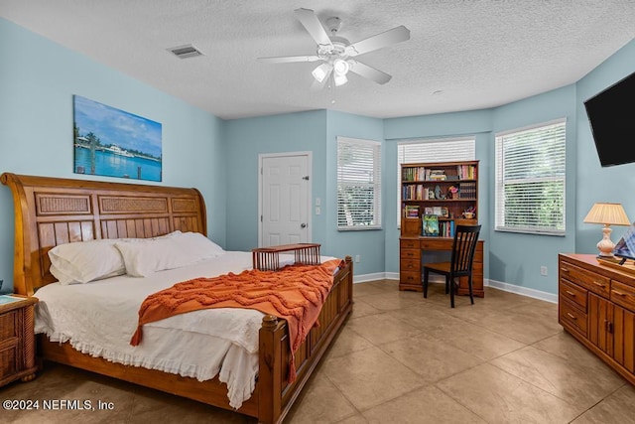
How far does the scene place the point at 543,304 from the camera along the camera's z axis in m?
3.92

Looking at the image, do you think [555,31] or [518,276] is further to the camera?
[518,276]

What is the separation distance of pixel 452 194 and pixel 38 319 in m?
5.04

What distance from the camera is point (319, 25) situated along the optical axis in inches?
81.0

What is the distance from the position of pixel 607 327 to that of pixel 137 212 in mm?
4521

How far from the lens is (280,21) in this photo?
7.97ft

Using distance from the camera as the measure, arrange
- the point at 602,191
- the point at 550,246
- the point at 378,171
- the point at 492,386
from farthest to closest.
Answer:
the point at 378,171 > the point at 550,246 > the point at 602,191 > the point at 492,386

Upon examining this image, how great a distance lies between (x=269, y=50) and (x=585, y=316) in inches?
148

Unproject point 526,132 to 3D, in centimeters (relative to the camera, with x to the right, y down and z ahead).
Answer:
(297, -113, 430)

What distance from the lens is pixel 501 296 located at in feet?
14.1

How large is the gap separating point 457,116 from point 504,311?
118 inches

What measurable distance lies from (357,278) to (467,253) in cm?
178

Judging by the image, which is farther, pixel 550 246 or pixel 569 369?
pixel 550 246

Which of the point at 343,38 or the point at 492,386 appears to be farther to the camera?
the point at 343,38

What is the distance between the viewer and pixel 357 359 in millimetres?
2514

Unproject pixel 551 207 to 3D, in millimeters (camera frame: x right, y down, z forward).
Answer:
(3131, -66, 4047)

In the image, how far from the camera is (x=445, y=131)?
495 centimetres

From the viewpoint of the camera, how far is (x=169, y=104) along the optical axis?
4.04m

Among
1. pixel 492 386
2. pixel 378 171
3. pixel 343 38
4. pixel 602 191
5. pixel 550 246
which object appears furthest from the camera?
pixel 378 171

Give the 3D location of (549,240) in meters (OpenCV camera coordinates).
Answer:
(3.10, 0.38, 4.04)

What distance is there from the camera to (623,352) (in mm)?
2166

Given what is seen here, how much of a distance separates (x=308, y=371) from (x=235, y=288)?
2.60ft

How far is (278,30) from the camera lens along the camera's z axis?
2.55m
